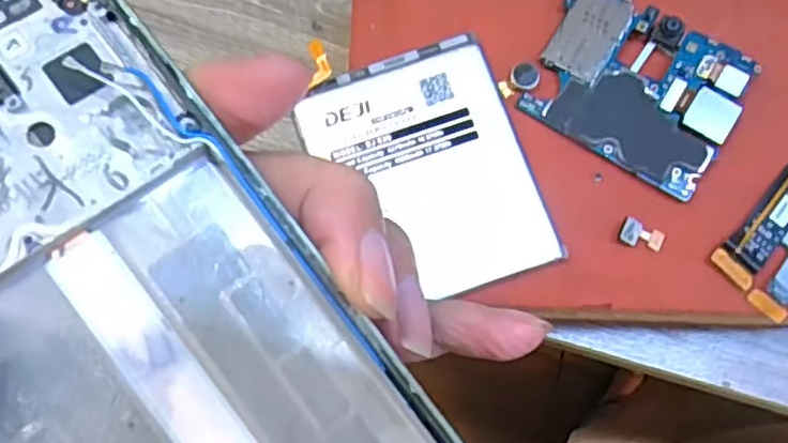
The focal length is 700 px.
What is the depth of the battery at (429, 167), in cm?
20.7
